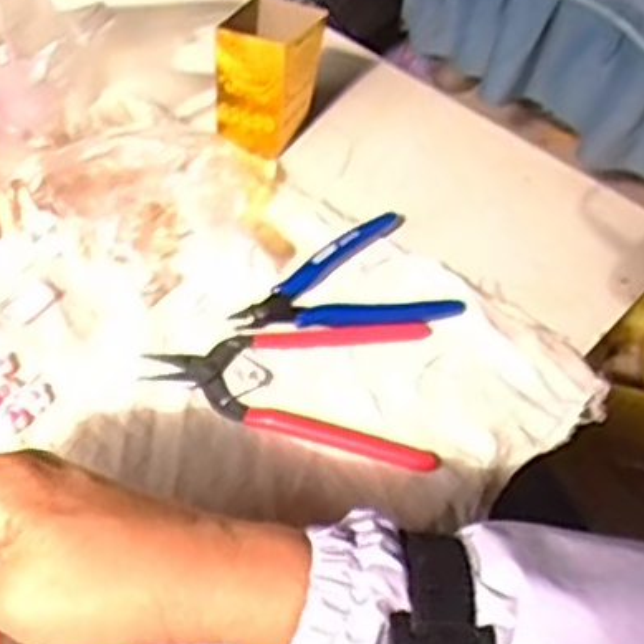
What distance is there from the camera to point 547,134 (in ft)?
4.587

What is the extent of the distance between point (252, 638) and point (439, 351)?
23.6cm

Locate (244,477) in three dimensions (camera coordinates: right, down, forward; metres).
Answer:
(-0.036, 0.073, 0.464)

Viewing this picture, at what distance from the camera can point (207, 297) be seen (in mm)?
531

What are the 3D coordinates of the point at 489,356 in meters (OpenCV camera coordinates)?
(0.087, 0.018, 0.527)

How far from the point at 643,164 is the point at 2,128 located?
2.908 ft

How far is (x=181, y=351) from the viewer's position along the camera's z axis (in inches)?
20.02

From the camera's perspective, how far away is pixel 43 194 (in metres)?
0.529

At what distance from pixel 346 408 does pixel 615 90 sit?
2.756 ft

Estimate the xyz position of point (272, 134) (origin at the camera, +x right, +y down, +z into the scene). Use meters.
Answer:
(-0.030, -0.113, 0.599)

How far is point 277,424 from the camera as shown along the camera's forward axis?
1.592 feet

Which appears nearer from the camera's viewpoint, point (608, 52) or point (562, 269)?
point (562, 269)

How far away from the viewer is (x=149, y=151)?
52.6cm

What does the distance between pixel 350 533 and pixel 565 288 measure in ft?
0.910

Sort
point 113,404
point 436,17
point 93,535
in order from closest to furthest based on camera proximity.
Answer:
point 93,535 → point 113,404 → point 436,17

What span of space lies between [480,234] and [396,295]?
71mm

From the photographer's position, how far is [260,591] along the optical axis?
0.317 metres

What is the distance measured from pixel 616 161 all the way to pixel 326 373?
0.870 metres

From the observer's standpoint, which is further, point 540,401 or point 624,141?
point 624,141

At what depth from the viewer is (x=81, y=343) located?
50.4 centimetres

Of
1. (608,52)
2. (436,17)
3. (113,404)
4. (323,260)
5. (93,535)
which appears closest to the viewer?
(93,535)

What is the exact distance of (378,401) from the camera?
0.503 meters

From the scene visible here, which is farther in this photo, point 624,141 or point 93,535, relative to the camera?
point 624,141
